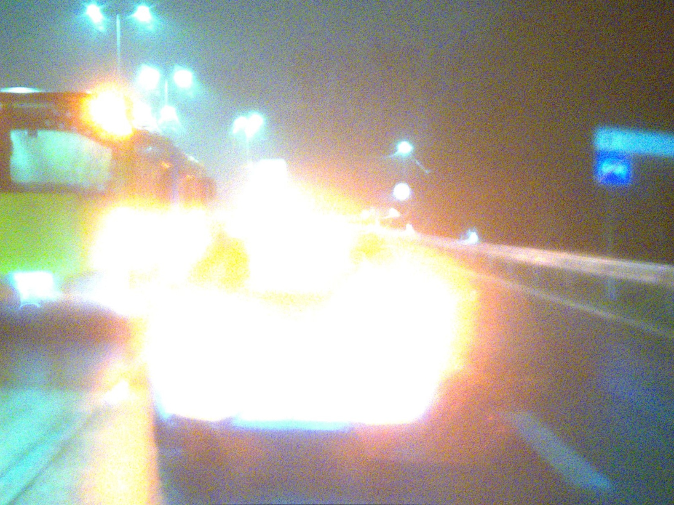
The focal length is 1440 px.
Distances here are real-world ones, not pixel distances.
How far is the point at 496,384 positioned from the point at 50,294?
652 centimetres

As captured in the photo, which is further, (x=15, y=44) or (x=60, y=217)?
(x=15, y=44)

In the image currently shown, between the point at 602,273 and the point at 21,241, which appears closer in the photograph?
the point at 21,241

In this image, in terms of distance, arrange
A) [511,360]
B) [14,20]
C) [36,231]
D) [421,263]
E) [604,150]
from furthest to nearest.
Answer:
[14,20] → [604,150] → [36,231] → [511,360] → [421,263]

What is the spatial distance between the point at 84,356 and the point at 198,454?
10.2 metres

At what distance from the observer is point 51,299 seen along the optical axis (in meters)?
17.9

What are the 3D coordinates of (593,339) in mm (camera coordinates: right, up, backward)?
(4989, -1691, -28199)

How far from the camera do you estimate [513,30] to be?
4199 centimetres

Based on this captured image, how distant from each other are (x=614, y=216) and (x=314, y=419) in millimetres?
20455

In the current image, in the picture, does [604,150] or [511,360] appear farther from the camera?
[604,150]

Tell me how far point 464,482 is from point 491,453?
1160mm

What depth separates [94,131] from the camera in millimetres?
17872

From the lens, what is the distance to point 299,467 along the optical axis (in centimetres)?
856

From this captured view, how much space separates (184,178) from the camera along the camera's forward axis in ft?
82.8

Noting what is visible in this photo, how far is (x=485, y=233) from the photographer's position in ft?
150

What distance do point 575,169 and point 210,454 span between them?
2053cm

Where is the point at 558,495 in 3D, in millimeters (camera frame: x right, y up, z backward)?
(1260, -1371, -8236)

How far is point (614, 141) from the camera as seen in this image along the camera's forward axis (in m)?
27.7

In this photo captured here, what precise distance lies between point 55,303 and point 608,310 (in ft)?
34.5

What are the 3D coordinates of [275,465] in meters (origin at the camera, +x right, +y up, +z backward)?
(-0.36, -1.23, -8.37)

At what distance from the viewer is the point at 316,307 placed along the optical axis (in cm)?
827

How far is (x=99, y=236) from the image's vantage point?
17917 millimetres

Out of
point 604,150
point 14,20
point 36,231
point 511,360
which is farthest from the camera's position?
point 14,20
